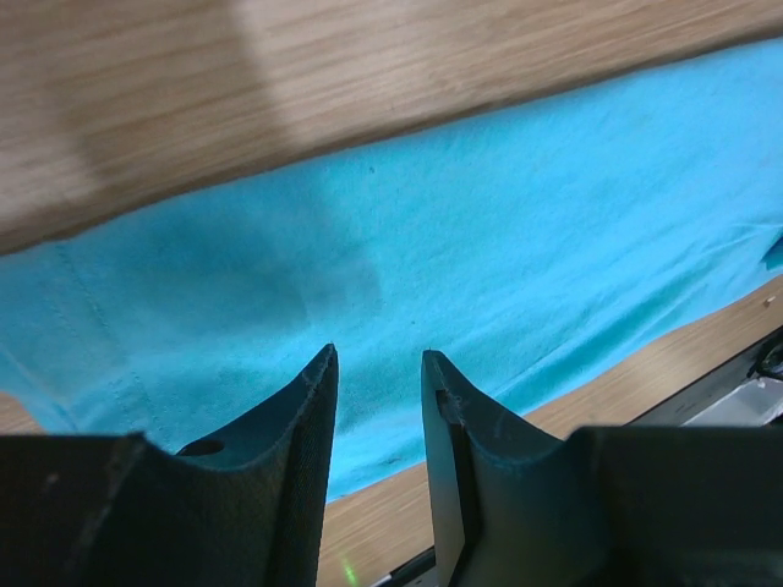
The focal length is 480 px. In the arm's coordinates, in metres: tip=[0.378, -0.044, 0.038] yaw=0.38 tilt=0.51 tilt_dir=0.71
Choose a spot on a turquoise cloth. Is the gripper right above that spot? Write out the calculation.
Turquoise cloth: at (534, 239)
Going straight down, the gripper lands at: (351, 310)
Gap right in the picture ≈ 0.077 m
Gap up in the picture ≈ 0.007 m
Picture right, in the arm's axes = (cos(yaw), sin(yaw)) = (cos(0.38), sin(0.38)) = (0.929, 0.371)
Picture up, in the arm's axes = (-sin(yaw), cos(yaw)) = (-0.371, 0.929)
Move = gap right × picture right + gap up × picture up = 0.077 × (0.929, 0.371) + 0.007 × (-0.371, 0.929) = (0.069, 0.035) m
Target = tip + move = (0.378, -0.044) + (0.069, 0.035) = (0.447, -0.009) m
Length of the move = √(0.069² + 0.035²) = 0.077 m
Lined up (within 0.02 m)? 0.077 ≥ 0.02, so no
